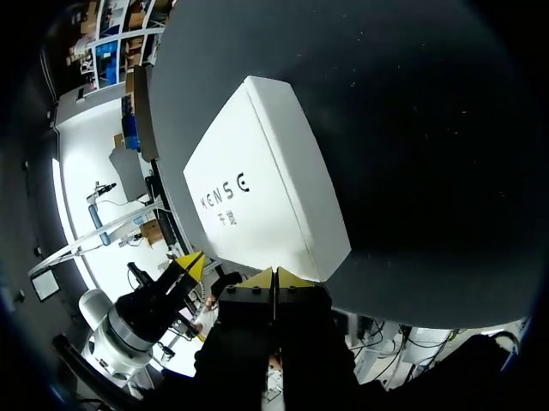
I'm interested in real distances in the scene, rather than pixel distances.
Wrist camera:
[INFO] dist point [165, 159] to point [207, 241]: 0.32 metres
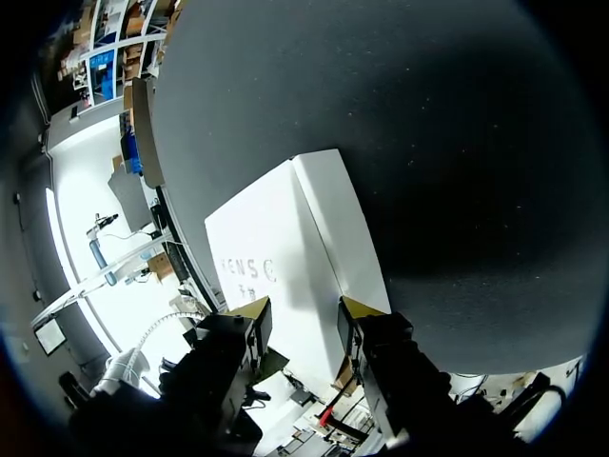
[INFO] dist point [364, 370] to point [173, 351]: 3.71 metres
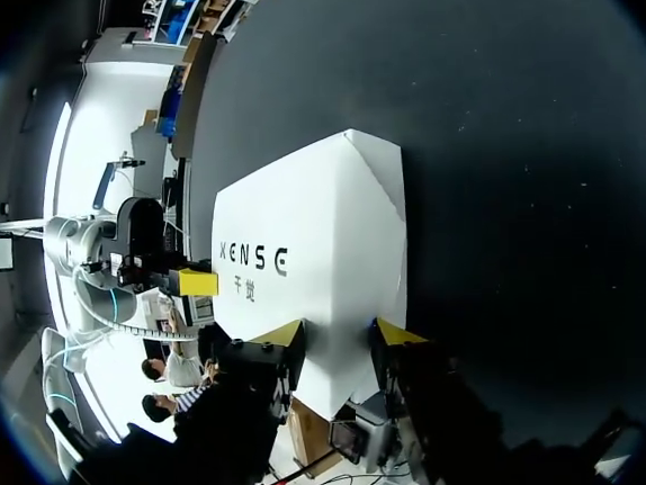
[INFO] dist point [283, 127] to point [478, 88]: 0.18 metres
